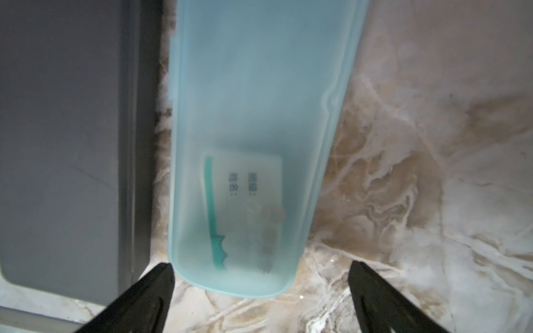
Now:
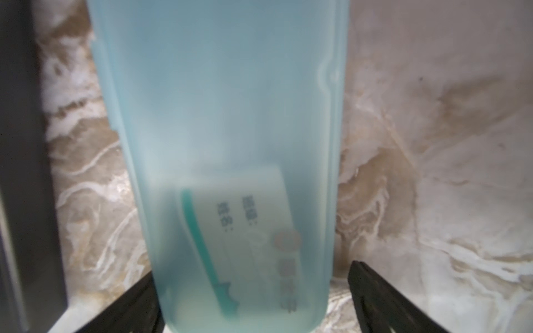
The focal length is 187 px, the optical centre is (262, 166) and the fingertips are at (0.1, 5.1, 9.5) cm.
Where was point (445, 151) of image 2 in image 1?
[471, 156]
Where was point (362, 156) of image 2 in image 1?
[396, 157]
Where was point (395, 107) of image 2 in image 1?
[427, 118]
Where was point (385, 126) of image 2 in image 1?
[418, 133]
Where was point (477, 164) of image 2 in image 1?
[500, 169]
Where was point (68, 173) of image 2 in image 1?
[165, 158]
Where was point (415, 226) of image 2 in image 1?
[440, 220]
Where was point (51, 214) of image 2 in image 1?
[150, 187]
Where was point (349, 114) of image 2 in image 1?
[387, 122]
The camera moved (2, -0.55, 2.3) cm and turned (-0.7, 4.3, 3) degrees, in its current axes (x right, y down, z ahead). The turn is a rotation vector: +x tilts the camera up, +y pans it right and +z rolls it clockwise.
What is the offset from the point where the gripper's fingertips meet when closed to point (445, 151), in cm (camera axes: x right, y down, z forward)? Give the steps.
Match in image 1: (471, 156)
Lens distortion: small
With the camera's turn undone = (471, 156) rotated by (0.7, -4.3, -3) degrees = (441, 145)
Parallax in y = 145 - 151 = -6 px, too small to triangulate
Depth ~ 8.5 cm
Right of the camera = (x - centre x) * depth / focal length = (445 - 262) * 8.5 / 187 = 8.3 cm
Down from the camera = (y - centre y) * depth / focal length = (151 - 166) * 8.5 / 187 = -0.7 cm
Offset = (right, down, depth) - fingertips = (8.3, -0.7, 8.5) - (0.1, 5.1, 9.5) = (8.2, -5.8, -1.0) cm
Between the fingers? no
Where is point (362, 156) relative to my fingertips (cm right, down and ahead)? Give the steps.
Match in image 1: (396, 157)
Lens distortion: small
With the camera's turn undone = (396, 157) rotated by (0.7, -4.3, -3) degrees = (375, 149)
Parallax in x = 375 - 362 = 13 px
Pixels from centre = 375 - 262 = 113 px
Depth = (focal length * move right - pixels from centre * move ahead) / parallax = (187 * 2 - 113 * 2.3) / 13 = (374 - 259.9) / 13 = 114.1 / 13 = 8.8 cm
Right of the camera = (x - centre x) * depth / focal length = (362 - 262) * 8.8 / 187 = 4.7 cm
Down from the camera = (y - centre y) * depth / focal length = (156 - 166) * 8.8 / 187 = -0.5 cm
Offset = (right, down, depth) - fingertips = (4.7, -0.5, 8.8) - (0.1, 5.1, 9.5) = (4.6, -5.6, -0.7) cm
Between the fingers? no
